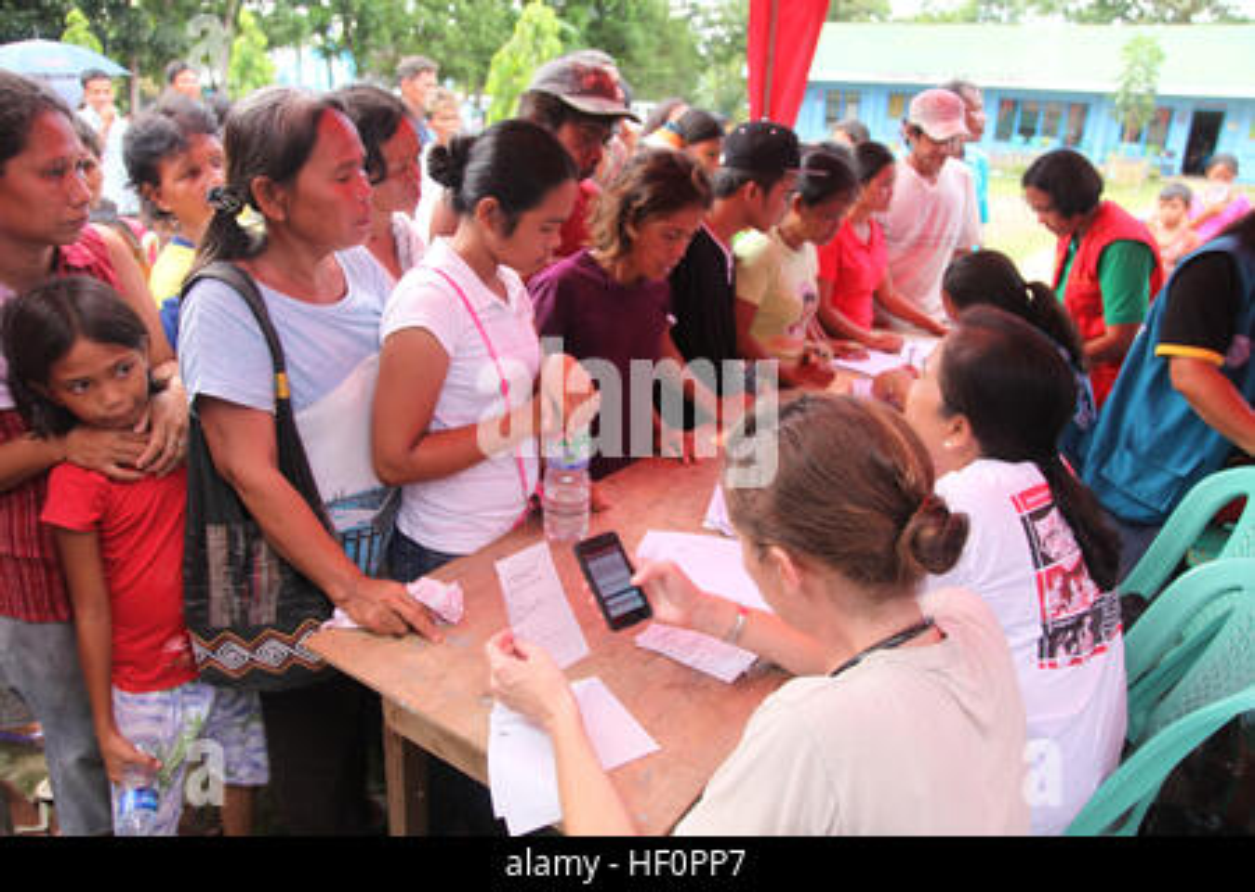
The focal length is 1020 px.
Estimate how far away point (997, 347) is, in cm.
149.3
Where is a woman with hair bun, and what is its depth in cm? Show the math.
Location: (469, 377)
Endpoints: (430, 829), (503, 121)
Apparent size = sqrt((503 - 430)^2 + (829 - 121)^2) = 712 px
True size ≈ 112.5 cm
Distance = focal length * true size / apparent size = 1020 * 112.5 / 712 = 161.2 cm
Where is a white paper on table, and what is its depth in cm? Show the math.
Location: (534, 754)
Endpoints: (492, 793), (628, 712)
Apparent size = sqrt((628 - 492)^2 + (793 - 712)^2) = 158 px
True size ≈ 19.5 cm
Distance = focal length * true size / apparent size = 1020 * 19.5 / 158 = 125.9 cm
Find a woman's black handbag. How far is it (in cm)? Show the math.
Location: (238, 553)
Endpoints: (227, 263), (255, 687)
Apparent size = sqrt((255 - 227)^2 + (687 - 263)^2) = 425 px
True size ≈ 61.8 cm
Distance = focal length * true size / apparent size = 1020 * 61.8 / 425 = 148.3 cm
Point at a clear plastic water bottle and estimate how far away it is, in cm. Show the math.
Location: (567, 489)
Endpoints: (564, 539), (570, 436)
Apparent size = sqrt((570 - 564)^2 + (539 - 436)^2) = 103 px
True size ≈ 17.9 cm
Distance = focal length * true size / apparent size = 1020 * 17.9 / 103 = 177.3 cm
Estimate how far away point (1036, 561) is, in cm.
135.6
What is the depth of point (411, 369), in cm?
148.8
